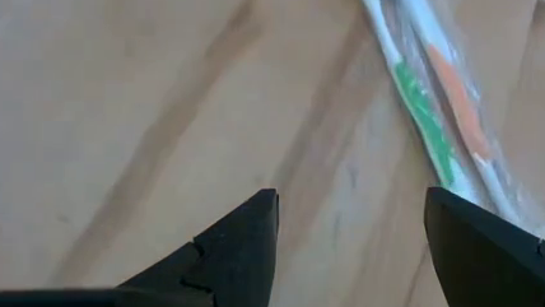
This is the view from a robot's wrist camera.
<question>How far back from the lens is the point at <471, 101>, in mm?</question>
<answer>Estimated at 198 mm.</answer>
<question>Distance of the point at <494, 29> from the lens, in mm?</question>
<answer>Estimated at 214 mm.</answer>
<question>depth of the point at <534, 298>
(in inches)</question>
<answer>About 2.4 in from the camera.</answer>
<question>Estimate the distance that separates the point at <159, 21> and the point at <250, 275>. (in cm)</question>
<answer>The distance is about 12.1 cm.</answer>
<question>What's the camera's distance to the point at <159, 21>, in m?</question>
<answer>The camera is 0.164 m from the point at <159, 21>.</answer>
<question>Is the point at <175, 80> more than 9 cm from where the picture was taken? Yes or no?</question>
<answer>yes</answer>
